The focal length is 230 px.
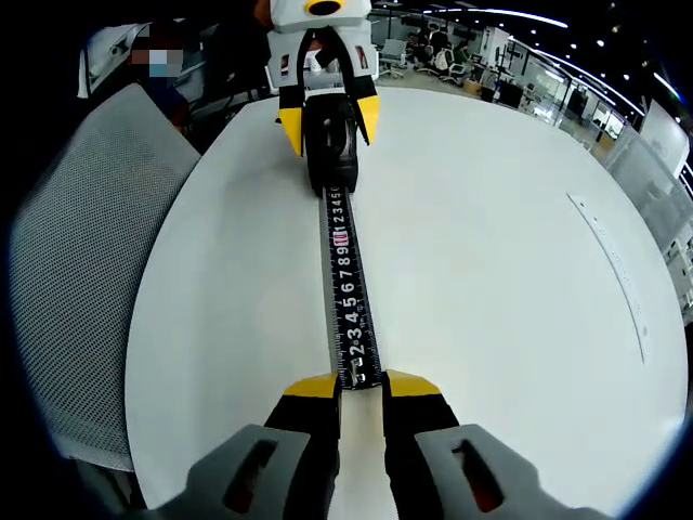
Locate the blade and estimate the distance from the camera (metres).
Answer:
[350,315], 0.130 metres

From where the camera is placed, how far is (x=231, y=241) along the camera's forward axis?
182mm

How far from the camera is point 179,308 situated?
0.479ft

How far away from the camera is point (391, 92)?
0.432m

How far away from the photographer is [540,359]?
122 millimetres

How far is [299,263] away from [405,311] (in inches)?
3.30

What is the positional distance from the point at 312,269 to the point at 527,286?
180 millimetres

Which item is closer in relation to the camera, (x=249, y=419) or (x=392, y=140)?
(x=249, y=419)

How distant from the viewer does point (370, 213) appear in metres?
0.196

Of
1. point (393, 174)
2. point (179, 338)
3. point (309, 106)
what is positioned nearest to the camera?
point (179, 338)

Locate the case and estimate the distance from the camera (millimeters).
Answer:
[329,135], 167 millimeters

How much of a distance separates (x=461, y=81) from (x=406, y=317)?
4593mm

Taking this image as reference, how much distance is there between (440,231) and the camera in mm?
186

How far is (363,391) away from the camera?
11.6 centimetres

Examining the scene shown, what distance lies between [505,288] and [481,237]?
52 millimetres

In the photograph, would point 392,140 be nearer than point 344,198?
No

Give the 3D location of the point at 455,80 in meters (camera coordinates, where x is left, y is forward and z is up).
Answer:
(-1.818, 2.842, 3.367)

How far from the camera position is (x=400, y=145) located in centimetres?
26.6

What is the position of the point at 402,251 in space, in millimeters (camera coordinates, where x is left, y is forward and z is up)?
(-36, 174, 11)
